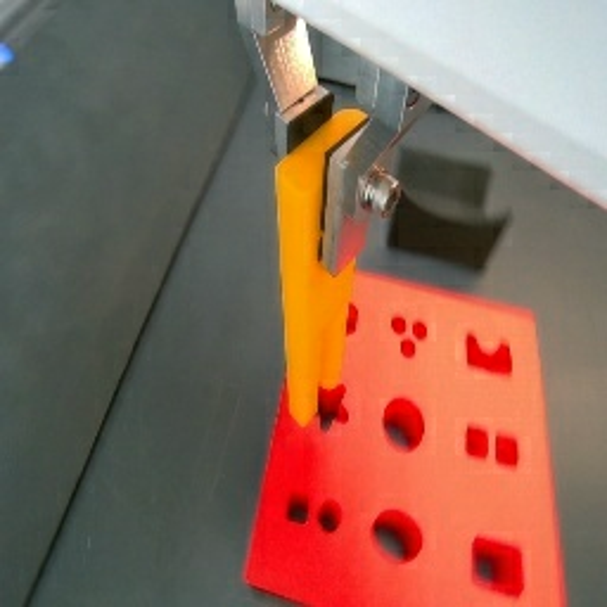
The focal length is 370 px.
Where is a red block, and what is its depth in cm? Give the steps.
Pixel: (427, 484)
Edges: (273, 441), (546, 441)
Size in pixels = 546 - 273 = 273 px
Physical size ~ 23.0 cm
Distance from the camera = focal length * physical size / size in pixels = 370 * 23.0 / 273 = 31.2 cm
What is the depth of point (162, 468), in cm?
35.0
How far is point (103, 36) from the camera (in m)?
0.414
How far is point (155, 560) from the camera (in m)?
0.318
